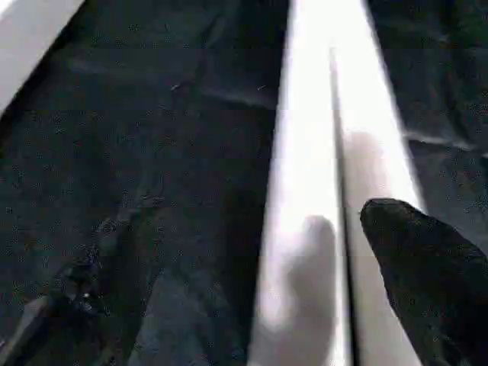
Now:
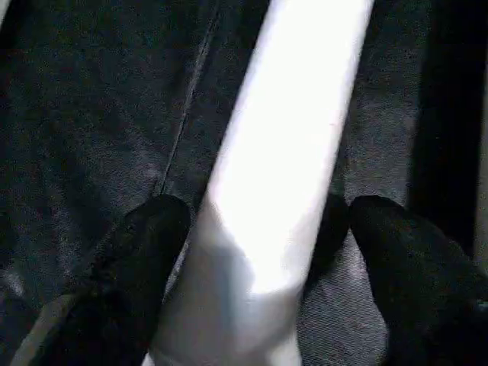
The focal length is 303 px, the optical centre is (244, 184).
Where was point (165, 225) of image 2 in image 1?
on the gripper
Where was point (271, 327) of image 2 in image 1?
out of view
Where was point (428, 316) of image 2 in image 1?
on the gripper
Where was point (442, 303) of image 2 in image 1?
on the gripper
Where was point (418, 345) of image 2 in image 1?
on the gripper
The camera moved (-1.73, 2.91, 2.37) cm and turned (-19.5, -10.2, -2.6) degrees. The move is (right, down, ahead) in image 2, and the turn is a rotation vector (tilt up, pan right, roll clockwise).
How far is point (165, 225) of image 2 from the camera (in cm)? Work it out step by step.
Match in image 1: it moves with the camera, so can't triangulate
Depth ≈ 7.8 cm
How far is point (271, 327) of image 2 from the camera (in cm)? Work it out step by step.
Match in image 1: out of view, so can't triangulate
Depth ≈ 7.3 cm
